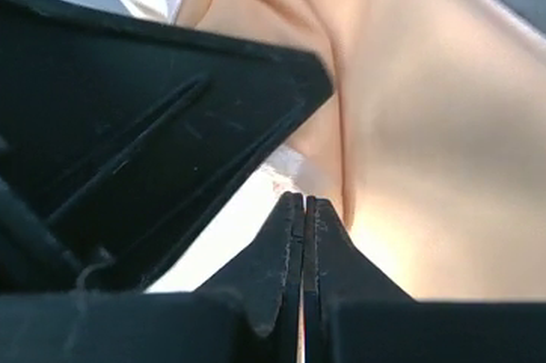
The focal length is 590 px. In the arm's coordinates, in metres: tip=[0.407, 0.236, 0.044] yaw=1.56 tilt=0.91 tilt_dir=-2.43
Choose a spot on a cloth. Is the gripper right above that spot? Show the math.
Cloth: pixel (481, 163)
Going straight down, the gripper lands at: (306, 212)
Error right in the image ≈ 0.036 m
Error up in the image ≈ 0.015 m
Image right, in the arm's axes = (cos(yaw), sin(yaw)) = (cos(1.56), sin(1.56)) = (0.011, 1.000)
Image up, in the arm's axes = (-sin(yaw), cos(yaw)) = (-1.000, 0.011)
Move = error right × image right + error up × image up = 0.036 × (0.011, 1.000) + 0.015 × (-1.000, 0.011) = (-0.015, 0.036) m
Goal = tip + move = (0.407, 0.236) + (-0.015, 0.036) = (0.392, 0.272) m
Distance to move = √((-0.015)² + 0.036²) = 0.039 m
Lined up (within 0.02 m)? 0.039 ≥ 0.02, so no
